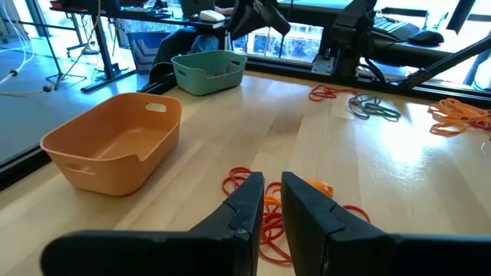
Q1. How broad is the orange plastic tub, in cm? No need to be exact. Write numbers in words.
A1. fifteen centimetres

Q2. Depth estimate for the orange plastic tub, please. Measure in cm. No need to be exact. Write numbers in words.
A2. thirty-four centimetres

